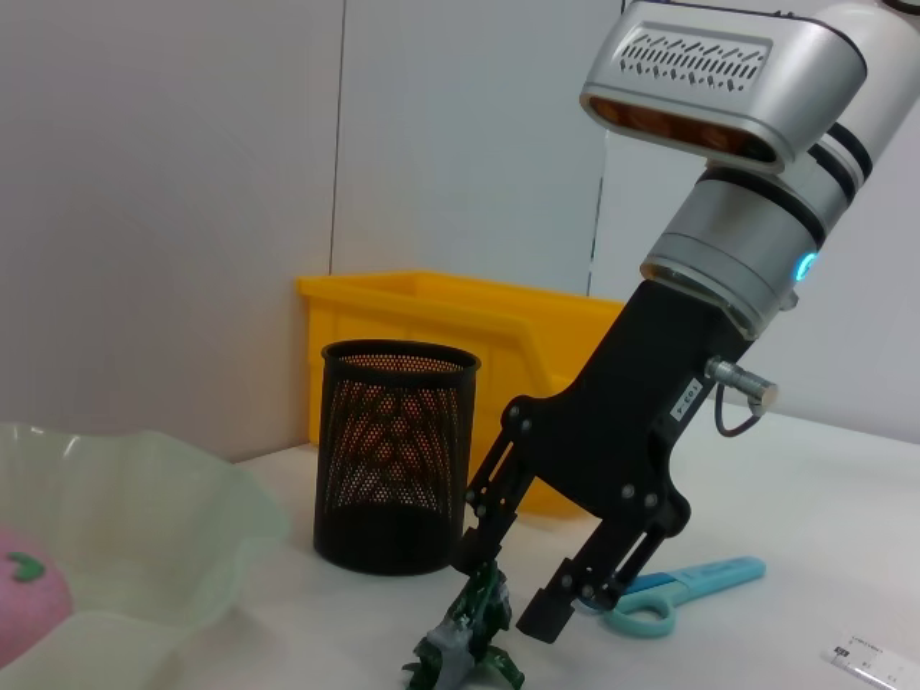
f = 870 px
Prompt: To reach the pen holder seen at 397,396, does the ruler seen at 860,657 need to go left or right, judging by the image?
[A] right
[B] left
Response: [B]

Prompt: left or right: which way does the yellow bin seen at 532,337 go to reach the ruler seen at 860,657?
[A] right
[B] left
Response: [A]

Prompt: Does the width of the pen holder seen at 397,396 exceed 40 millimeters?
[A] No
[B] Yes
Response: [B]

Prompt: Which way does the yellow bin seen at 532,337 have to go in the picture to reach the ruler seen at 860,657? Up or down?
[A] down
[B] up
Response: [A]

